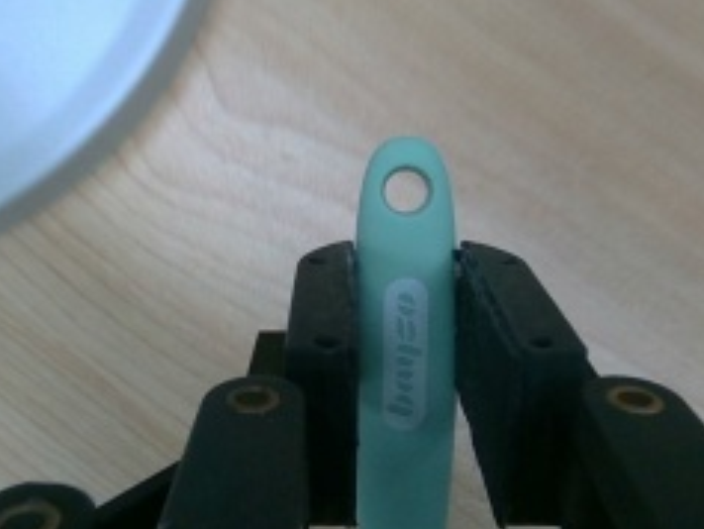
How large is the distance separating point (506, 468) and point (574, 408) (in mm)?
11

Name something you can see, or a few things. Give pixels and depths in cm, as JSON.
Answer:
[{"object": "teal utensil handle", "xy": [405, 390], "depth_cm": 10.6}]

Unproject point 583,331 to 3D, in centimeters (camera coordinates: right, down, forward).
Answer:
(5.6, 1.6, 15.7)

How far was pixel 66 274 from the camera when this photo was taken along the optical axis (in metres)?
0.16

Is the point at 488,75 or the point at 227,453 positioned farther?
the point at 488,75

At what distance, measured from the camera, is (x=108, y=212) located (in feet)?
0.55

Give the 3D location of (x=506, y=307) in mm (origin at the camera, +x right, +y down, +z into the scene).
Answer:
(20, 6, 85)

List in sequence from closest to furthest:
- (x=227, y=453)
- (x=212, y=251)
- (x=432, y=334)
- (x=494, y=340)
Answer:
(x=227, y=453) → (x=494, y=340) → (x=432, y=334) → (x=212, y=251)

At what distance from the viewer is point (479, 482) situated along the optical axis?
15.0cm

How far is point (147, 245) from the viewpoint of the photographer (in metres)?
0.16

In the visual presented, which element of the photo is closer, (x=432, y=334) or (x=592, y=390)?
(x=592, y=390)

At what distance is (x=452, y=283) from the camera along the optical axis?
0.345 feet

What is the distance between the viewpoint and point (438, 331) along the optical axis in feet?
0.34

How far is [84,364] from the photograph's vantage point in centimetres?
15.9

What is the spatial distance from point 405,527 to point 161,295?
8.3 centimetres

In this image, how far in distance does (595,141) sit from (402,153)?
0.09 m

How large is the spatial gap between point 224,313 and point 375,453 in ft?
0.21

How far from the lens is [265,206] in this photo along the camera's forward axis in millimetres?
165
